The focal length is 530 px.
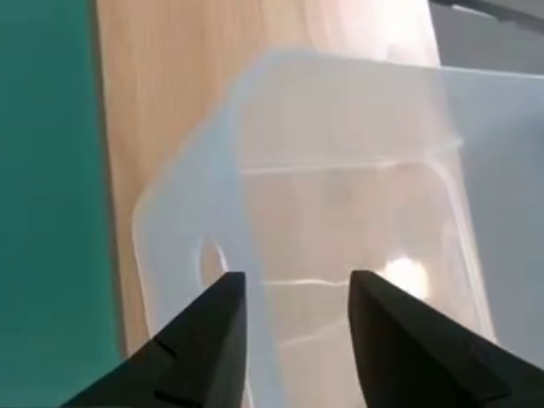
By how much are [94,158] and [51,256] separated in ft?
0.217

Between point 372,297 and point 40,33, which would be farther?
point 40,33

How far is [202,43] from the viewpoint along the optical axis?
0.214 meters

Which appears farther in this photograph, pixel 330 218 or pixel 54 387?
pixel 54 387

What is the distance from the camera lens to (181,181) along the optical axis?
0.603ft

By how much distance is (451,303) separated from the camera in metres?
0.265

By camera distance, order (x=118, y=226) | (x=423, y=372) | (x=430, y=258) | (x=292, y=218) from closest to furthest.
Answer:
(x=423, y=372) < (x=118, y=226) < (x=292, y=218) < (x=430, y=258)

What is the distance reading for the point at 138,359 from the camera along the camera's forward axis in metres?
0.070

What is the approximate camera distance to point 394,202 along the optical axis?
0.258 m

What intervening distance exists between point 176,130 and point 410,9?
0.554ft

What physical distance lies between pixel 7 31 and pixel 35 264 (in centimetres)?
14.0

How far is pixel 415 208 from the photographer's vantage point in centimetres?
26.5

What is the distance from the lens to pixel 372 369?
9.0 centimetres

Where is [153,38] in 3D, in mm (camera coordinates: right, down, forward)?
(-45, -62, 202)

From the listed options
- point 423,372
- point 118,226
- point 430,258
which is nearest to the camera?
point 423,372

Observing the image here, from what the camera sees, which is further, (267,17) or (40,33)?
(40,33)

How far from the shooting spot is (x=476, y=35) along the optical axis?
2164 millimetres

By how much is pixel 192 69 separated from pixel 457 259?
0.530 ft

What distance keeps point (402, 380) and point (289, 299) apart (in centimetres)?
14.0

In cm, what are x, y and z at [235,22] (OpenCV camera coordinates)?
(-1.6, -7.6, 22.6)

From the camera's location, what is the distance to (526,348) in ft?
0.857

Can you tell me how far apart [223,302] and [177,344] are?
0.018 meters

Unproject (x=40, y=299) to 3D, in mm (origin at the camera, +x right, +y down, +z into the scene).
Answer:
(-130, 53, 296)
